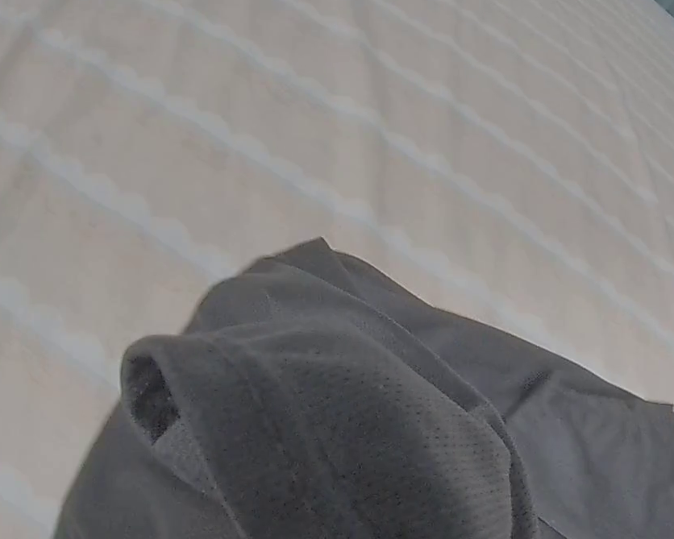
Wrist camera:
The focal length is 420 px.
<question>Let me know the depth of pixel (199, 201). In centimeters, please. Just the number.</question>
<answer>25.4</answer>
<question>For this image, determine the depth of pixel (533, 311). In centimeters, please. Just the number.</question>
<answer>26.5</answer>
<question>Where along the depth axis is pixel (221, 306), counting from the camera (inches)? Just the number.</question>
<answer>8.5</answer>
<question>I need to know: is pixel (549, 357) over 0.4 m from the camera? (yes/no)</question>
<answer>No</answer>
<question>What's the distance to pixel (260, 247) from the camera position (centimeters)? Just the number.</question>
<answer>24.8</answer>
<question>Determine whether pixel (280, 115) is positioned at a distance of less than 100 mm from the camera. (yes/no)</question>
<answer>No</answer>
